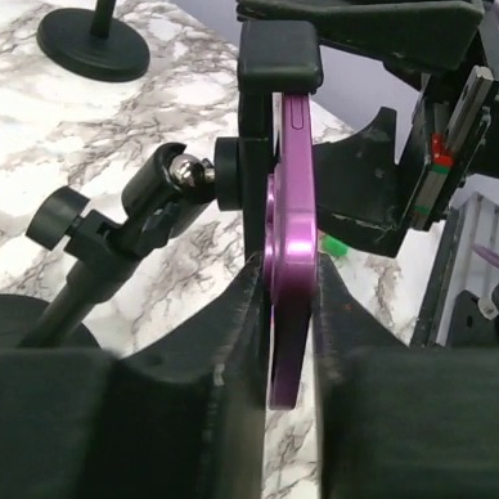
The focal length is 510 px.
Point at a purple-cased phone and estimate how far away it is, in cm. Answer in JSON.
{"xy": [290, 261], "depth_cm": 10.5}
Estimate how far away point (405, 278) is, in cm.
52.6
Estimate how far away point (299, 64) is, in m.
0.146
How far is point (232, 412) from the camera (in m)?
0.074
